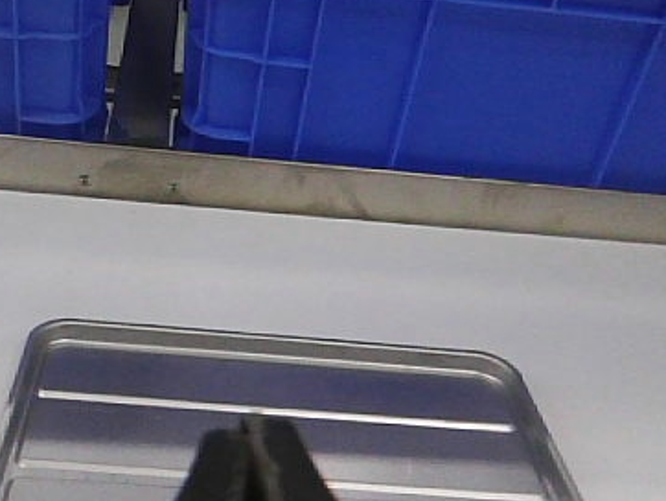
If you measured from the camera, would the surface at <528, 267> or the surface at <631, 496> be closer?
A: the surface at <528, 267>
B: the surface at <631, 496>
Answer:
B
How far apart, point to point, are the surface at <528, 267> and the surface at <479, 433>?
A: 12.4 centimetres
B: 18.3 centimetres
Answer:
B
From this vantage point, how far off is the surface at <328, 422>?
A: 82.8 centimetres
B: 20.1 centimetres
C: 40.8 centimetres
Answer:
C
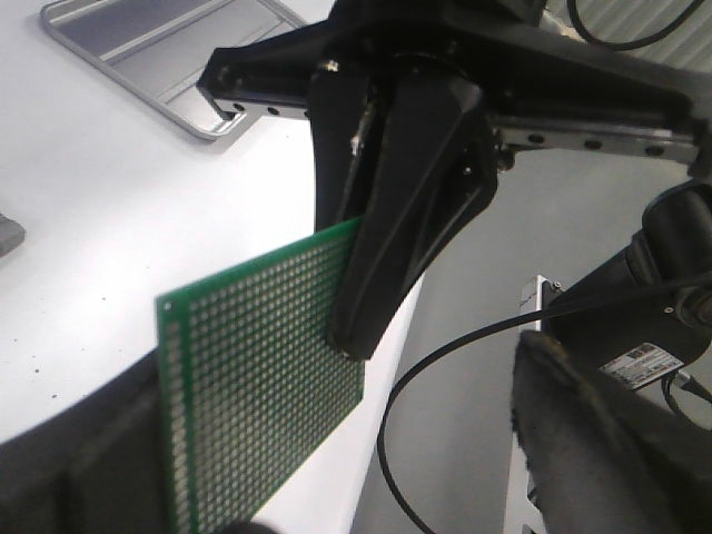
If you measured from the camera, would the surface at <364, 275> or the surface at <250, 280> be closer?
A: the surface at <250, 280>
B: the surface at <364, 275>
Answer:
A
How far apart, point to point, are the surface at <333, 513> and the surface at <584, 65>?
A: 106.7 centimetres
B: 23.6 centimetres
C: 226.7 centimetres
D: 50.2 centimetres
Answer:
B
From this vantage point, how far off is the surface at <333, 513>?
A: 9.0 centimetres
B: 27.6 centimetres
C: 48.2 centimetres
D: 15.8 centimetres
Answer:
B
